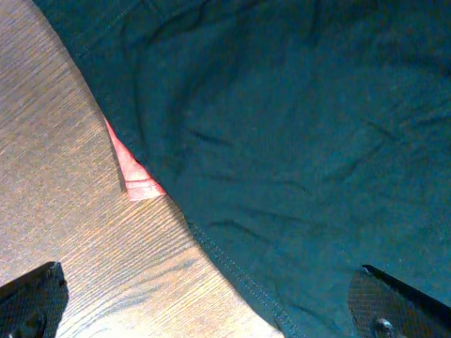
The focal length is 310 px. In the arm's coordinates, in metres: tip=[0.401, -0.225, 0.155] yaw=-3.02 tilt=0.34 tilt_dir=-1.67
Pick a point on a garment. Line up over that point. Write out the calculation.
Garment: at (309, 113)
Going straight down, the gripper lands at: (194, 194)
Offset right in the picture ≈ 0.088 m
Offset up in the picture ≈ 0.064 m
Picture right, in the arm's axes = (cos(yaw), sin(yaw)) = (cos(-3.02), sin(-3.02)) = (-0.993, -0.121)
Picture up, in the arm's axes = (-sin(yaw), cos(yaw)) = (0.121, -0.993)
Move = offset right × picture right + offset up × picture up = 0.088 × (-0.993, -0.121) + 0.064 × (0.121, -0.993) = (-0.080, -0.074) m
New position = tip + move = (0.401, -0.225) + (-0.080, -0.074) = (0.321, -0.299) m
Length of the move = √((-0.080)² + (-0.074)²) = 0.109 m
Lined up before moving (within 0.02 m)? 0.109 ≥ 0.02, so no
